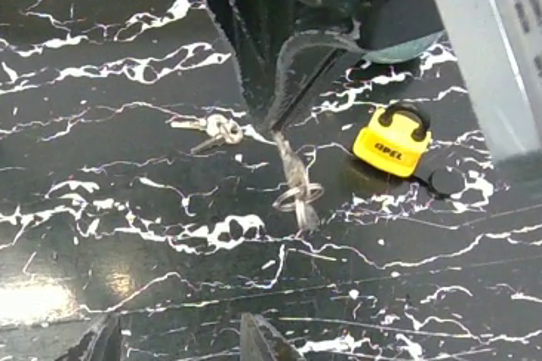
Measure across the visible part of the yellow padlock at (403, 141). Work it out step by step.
Real span: about 4.5 cm
Edges: (368, 122), (423, 153)
Apparent span = sqrt((423 - 368)^2 + (153 - 122)^2) = 63 px
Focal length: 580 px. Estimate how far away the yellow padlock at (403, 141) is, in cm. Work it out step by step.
Depth = focal length * real span / apparent span = 580 * 4.5 / 63 = 41.4 cm
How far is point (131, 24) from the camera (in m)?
0.50
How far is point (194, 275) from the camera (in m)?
0.42
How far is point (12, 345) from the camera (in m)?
0.39
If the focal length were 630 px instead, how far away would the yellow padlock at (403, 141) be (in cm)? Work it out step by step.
Depth = focal length * real span / apparent span = 630 * 4.5 / 63 = 45.0 cm
